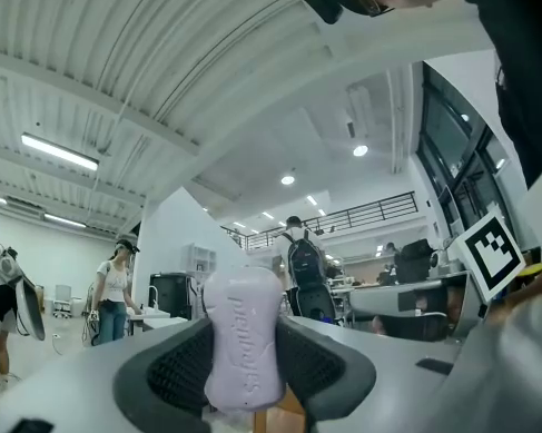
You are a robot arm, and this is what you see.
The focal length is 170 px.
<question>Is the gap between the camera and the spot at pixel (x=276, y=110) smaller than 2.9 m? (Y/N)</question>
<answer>Y</answer>
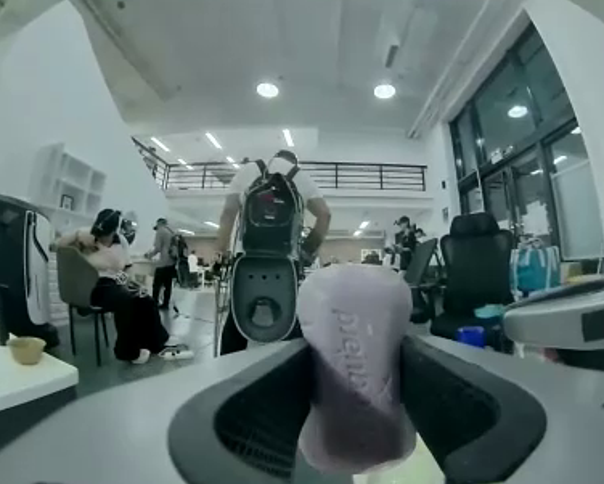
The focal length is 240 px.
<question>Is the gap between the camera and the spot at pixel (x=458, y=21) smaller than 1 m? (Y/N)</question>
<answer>N</answer>
